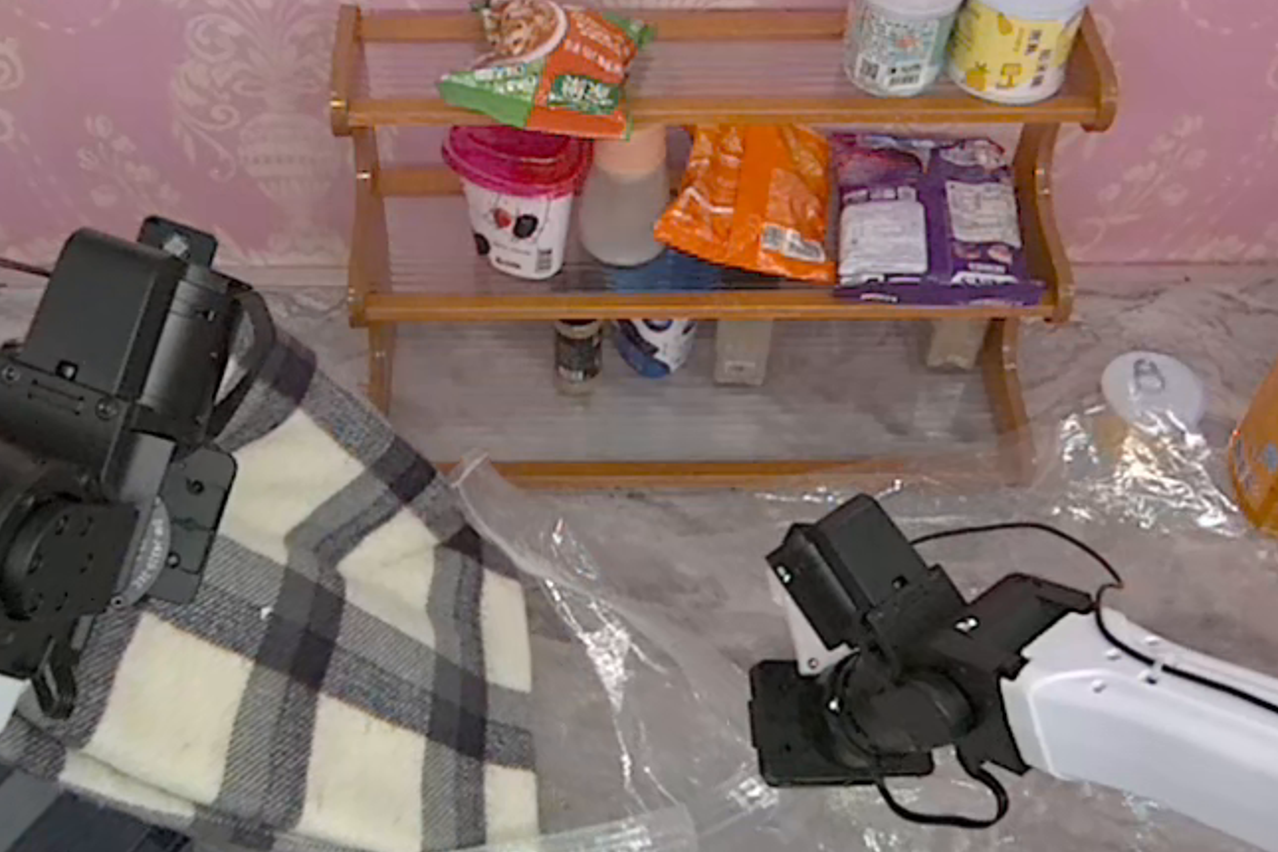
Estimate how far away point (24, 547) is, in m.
0.415
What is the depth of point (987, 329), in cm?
111.4
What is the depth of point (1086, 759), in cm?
60.7
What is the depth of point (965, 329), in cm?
111.3
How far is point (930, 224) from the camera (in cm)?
100.7
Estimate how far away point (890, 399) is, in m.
1.174
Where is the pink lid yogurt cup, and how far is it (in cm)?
(520, 187), 95.0 cm
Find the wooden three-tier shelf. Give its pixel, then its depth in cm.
(575, 167), 94.2 cm
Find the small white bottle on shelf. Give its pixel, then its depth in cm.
(625, 183), 97.8 cm
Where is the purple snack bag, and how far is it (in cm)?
(928, 216), 101.3 cm
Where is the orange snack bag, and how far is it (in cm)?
(749, 195), 102.2 cm
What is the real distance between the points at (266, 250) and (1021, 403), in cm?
62.6
